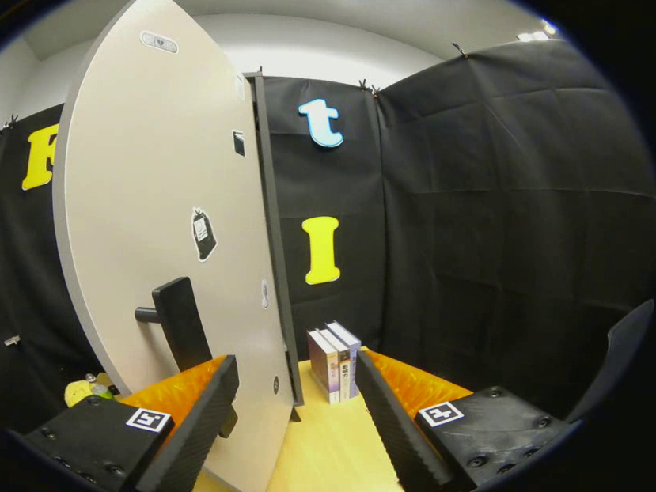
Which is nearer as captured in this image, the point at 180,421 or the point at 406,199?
the point at 180,421

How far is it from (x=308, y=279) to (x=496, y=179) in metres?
0.867

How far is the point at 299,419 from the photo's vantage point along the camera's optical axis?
537mm

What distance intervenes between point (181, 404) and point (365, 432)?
2.081 ft

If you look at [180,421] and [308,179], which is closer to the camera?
[180,421]

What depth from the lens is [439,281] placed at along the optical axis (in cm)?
101.8

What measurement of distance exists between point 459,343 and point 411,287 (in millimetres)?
374

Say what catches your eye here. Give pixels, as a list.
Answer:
- yellow wooden tabletop [328,459]
- pale grey shoe cabinet door [152,213]

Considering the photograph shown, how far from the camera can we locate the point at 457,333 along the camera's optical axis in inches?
36.63

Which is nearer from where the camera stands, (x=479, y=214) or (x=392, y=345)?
(x=479, y=214)

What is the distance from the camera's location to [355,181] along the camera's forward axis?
1.102 m

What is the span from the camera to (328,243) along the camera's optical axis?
1.085 meters

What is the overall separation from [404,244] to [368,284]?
0.270 metres

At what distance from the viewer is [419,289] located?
1.102 metres

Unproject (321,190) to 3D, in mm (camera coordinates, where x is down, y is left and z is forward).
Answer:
(-263, 22, 1044)

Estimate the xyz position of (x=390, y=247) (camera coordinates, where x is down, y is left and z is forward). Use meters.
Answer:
(0.010, -0.292, 1.184)

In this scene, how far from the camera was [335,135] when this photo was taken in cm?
104.1

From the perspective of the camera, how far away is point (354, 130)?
1.077 m
